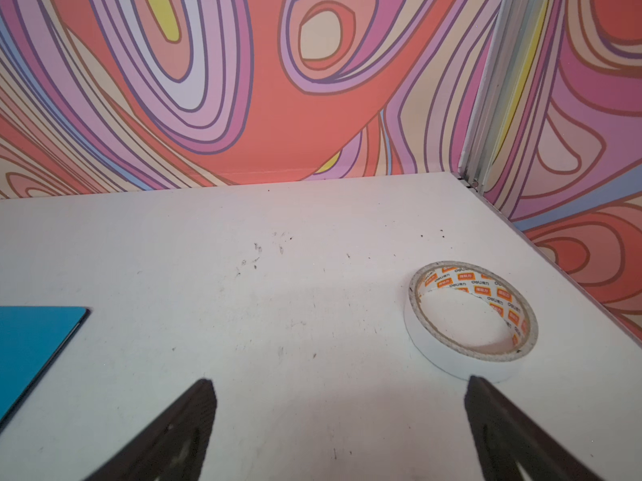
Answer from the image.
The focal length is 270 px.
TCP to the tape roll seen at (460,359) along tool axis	6 centimeters.
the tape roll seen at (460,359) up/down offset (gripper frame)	Down: 6 centimeters.
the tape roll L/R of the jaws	Right.
